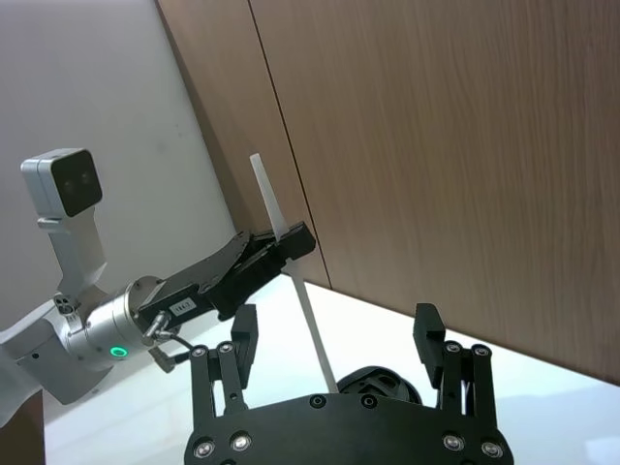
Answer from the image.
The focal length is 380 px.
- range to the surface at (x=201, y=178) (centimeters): 96
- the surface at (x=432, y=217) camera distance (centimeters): 49
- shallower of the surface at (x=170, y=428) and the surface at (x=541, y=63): surface at (x=541, y=63)
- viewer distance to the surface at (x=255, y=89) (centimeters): 68
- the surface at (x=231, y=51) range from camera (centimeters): 69
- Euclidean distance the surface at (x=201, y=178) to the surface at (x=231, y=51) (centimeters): 36
